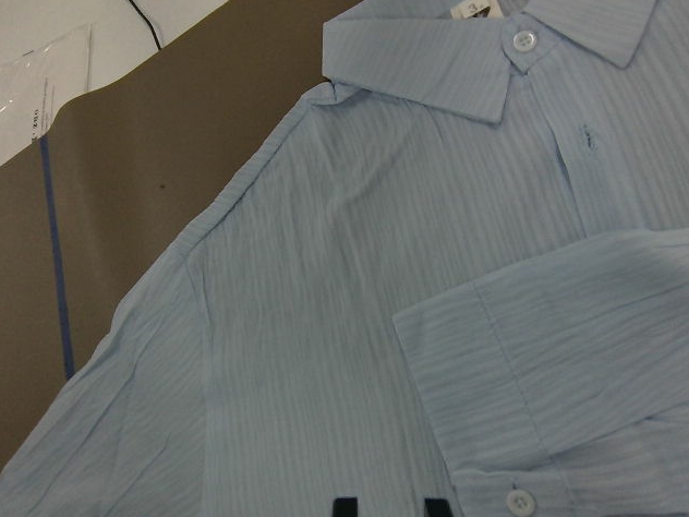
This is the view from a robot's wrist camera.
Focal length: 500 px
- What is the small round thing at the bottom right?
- a white button
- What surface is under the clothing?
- It is lying on a brown surface with a dark blue line on it.
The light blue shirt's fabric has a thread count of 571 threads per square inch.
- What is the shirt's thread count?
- 571 threads per square inch
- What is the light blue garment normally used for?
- wearing on the upper body
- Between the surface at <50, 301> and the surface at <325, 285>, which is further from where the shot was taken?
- The surface at <50, 301>
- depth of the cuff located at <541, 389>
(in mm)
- 240 mm
